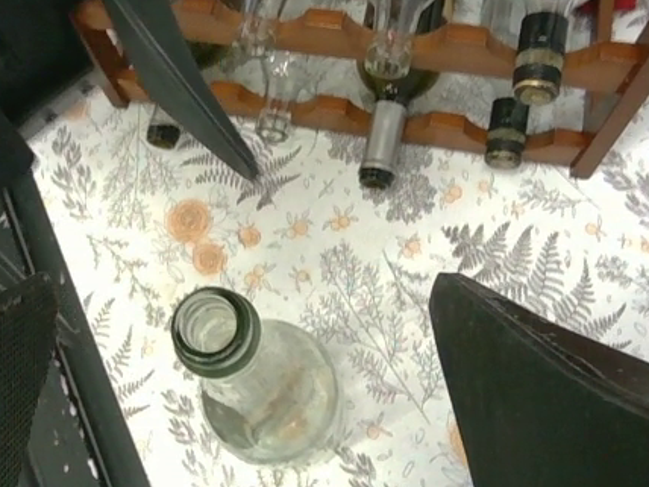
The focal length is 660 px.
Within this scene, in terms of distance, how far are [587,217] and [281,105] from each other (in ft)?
0.88

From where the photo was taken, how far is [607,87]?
45.6 cm

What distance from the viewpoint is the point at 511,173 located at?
1.863 feet

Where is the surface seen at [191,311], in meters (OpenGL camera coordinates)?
(-0.047, -0.024, -0.230)

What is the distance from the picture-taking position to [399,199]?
56.5cm

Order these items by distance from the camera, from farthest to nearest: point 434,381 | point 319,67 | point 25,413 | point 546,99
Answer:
point 319,67
point 434,381
point 546,99
point 25,413

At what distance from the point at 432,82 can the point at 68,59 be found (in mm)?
366

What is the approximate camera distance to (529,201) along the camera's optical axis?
0.56 meters

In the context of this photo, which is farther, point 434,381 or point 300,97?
point 300,97

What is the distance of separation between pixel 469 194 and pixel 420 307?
10.6 cm

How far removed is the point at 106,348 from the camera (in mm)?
533

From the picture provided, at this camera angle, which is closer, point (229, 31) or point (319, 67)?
point (229, 31)

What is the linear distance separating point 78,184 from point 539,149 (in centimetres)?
40.2

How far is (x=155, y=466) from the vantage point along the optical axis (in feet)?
1.64

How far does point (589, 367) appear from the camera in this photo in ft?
0.32

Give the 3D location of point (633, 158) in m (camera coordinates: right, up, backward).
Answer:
(0.253, 0.071, -0.567)

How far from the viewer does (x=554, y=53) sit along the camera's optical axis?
1.398ft

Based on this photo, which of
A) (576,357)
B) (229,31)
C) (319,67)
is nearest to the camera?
(576,357)

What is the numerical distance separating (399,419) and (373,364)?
44 mm

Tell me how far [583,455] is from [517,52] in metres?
0.39

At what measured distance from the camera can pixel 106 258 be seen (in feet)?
1.84

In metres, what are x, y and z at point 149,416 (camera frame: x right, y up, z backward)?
(-0.139, -0.136, -0.513)

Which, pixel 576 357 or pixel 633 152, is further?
pixel 633 152
